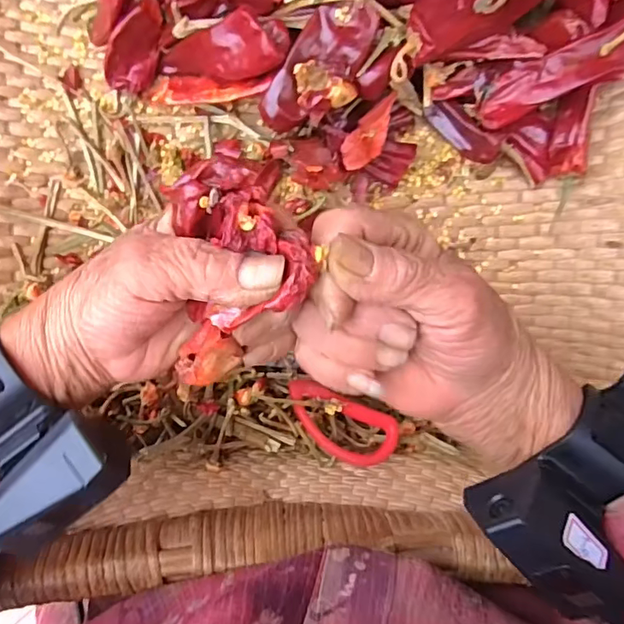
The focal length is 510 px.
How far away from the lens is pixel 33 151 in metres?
0.317

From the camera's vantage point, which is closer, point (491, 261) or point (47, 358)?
point (47, 358)

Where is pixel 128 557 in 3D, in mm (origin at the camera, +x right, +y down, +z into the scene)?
(-95, 127, 244)

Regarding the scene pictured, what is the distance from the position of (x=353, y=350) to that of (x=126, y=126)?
0.223 metres

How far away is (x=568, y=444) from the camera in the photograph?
23.0 centimetres

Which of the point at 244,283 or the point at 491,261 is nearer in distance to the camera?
the point at 244,283

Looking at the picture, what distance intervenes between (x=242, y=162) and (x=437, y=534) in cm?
25.0

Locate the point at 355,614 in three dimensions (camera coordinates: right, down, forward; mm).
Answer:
(17, 128, 212)

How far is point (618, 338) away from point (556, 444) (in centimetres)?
13.4

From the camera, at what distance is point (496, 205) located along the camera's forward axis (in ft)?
1.202

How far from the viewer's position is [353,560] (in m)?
0.231

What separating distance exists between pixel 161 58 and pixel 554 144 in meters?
0.244

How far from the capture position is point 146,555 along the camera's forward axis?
0.805 feet

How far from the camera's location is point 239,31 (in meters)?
0.284

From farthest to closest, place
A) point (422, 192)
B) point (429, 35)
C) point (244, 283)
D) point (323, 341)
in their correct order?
1. point (422, 192)
2. point (429, 35)
3. point (323, 341)
4. point (244, 283)

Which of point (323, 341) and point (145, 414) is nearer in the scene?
point (323, 341)

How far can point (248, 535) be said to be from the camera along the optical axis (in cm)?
26.2

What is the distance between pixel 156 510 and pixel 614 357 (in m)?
0.287

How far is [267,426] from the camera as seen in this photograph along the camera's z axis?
1.084 feet

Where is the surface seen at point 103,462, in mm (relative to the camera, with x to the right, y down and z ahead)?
(-82, 59, 187)

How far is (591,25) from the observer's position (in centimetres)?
29.3

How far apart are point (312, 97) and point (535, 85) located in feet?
0.395

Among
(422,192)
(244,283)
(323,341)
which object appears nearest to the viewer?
(244,283)
